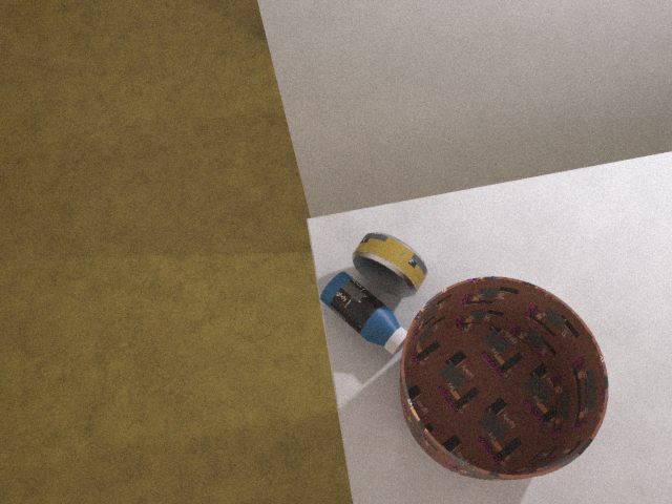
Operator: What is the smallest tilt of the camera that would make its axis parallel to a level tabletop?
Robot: 64 deg
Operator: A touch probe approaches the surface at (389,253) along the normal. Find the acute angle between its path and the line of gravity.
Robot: 2 deg
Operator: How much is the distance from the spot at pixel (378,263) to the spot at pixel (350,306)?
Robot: 6.0 centimetres
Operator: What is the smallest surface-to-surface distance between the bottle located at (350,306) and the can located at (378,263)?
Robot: 1.1 centimetres
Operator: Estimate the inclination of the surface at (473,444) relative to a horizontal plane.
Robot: 0 deg
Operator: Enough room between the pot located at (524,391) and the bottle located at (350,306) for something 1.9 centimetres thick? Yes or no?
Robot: no
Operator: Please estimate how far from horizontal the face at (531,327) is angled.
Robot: 88 deg
